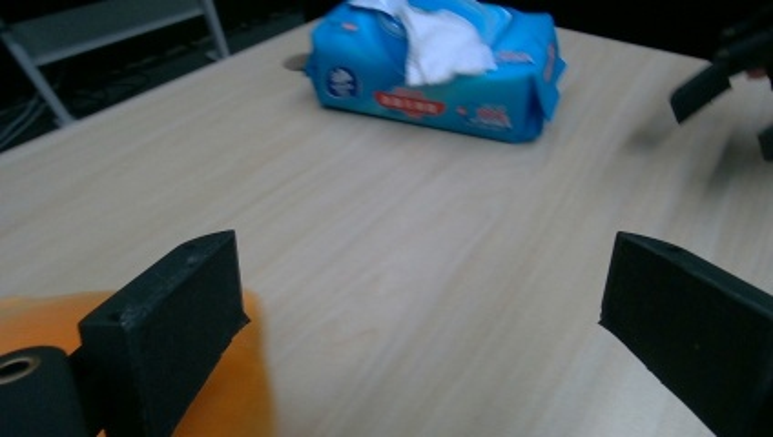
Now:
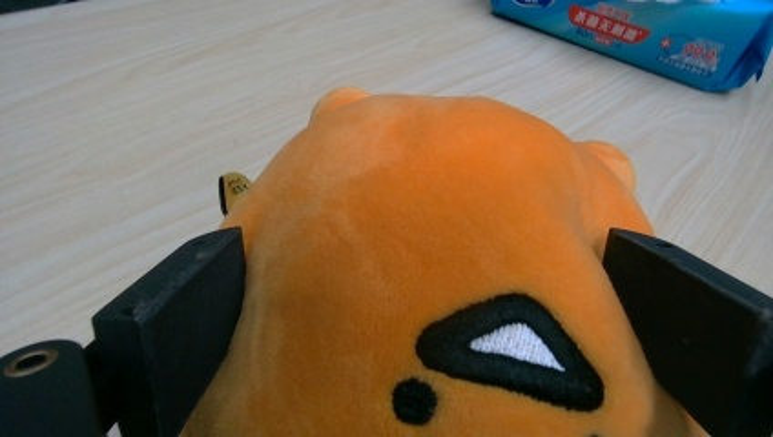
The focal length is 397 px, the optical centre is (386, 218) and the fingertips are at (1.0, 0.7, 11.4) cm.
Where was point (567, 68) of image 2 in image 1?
[392, 143]
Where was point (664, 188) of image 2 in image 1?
[454, 260]
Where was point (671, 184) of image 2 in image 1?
[460, 257]
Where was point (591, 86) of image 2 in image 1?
[410, 158]
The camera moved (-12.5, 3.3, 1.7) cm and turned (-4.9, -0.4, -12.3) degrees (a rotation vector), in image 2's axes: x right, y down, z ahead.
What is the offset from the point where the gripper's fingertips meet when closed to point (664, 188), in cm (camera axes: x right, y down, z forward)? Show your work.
Same point in image 1: (454, 260)
Lens distortion: small
With the camera's turn undone = (454, 260) rotated by (4.9, 0.4, 12.3) degrees = (450, 240)
Disparity in x = 450 - 664 = -214 px
Pixels from centre = 450 - 386 = 64 px
Depth = (focal length · move right - pixels from centre · move ahead) / disparity = (397 · (-12.5) - 64 · 1.7) / (-214) = (-4962.5 - 108.8) / (-214) = -5071.3 / (-214) = 23.7 cm
Right of the camera ≈ 16.8 cm
Down from the camera ≈ -1.8 cm
Offset = (right, down, depth) - fingertips = (16.8, -1.8, 23.7) - (1.0, 0.7, 11.4) = (15.8, -2.5, 12.3) cm
Would the fingertips close on that exact spot? no
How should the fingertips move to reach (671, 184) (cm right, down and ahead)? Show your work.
Same point in image 1: (460, 257)
Lens distortion: small
With the camera's turn undone = (460, 257) rotated by (4.9, 0.4, 12.3) degrees = (456, 238)
Disparity in x = 456 - 671 = -215 px
Pixels from centre = 456 - 386 = 70 px
Depth = (focal length · move right - pixels from centre · move ahead) / disparity = (397 · (-12.5) - 70 · 1.7) / (-215) = (-4962.5 - 119) / (-215) = -5081.5 / (-215) = 23.6 cm
Right of the camera ≈ 17.1 cm
Down from the camera ≈ -2.0 cm
Offset = (right, down, depth) - fingertips = (17.1, -2.0, 23.6) - (1.0, 0.7, 11.4) = (16.1, -2.7, 12.2) cm
Would the fingertips close on that exact spot? no
